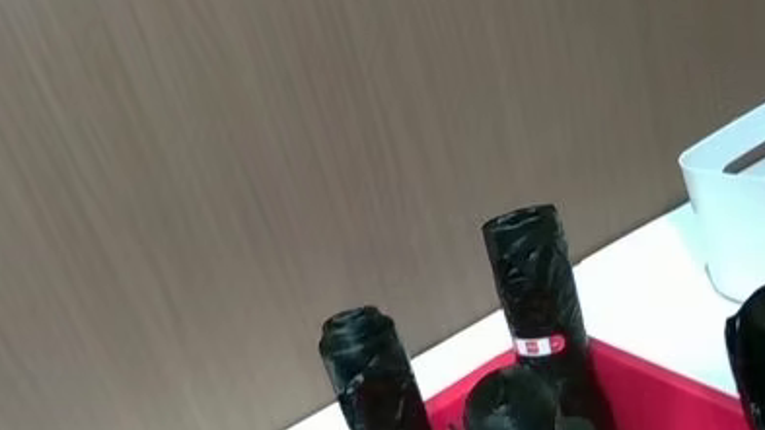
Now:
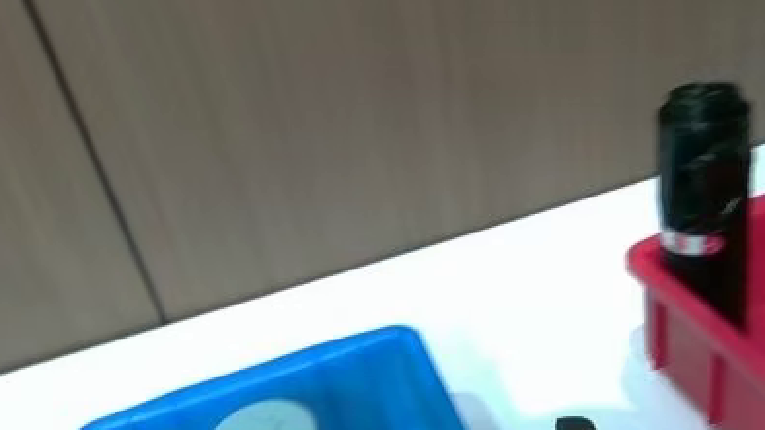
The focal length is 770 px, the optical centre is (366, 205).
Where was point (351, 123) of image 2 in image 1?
[93, 380]
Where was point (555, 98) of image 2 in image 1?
[290, 315]
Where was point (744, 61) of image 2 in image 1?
[455, 247]
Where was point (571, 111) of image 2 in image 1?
[308, 323]
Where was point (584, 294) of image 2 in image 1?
out of view
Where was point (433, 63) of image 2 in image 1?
[163, 308]
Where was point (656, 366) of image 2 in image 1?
out of view
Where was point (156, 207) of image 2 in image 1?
out of view
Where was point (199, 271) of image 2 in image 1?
out of view
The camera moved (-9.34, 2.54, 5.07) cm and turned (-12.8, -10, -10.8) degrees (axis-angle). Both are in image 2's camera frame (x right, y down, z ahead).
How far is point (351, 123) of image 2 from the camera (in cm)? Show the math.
Match in image 1: (93, 380)
Lens distortion: small
Without the rotation = (93, 380) rotated by (12.8, 10, 10.8) degrees = (230, 163)
Shift in x = 230 - 351 = -121 px
Pixels from centre = 230 - 366 = -136 px
Depth = (focal length × move right - pixels from centre × move ahead) / shift = (770 × (-9.34) - (-136) × 5.07) / (-121) = (-7191.8 - (-689.52)) / (-121) = -6502.28 / (-121) = 53.7 cm
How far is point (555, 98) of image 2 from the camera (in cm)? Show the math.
Match in image 1: (290, 315)
Lens distortion: small
Without the rotation = (290, 315) rotated by (12.8, 10, 10.8) degrees = (422, 139)
Shift in x = 422 - 555 = -133 px
Pixels from centre = 422 - 366 = 56 px
Depth = (focal length × move right - pixels from centre × move ahead) / shift = (770 × (-9.34) - 56 × 5.07) / (-133) = (-7191.8 - 283.92) / (-133) = -7475.72 / (-133) = 56.2 cm
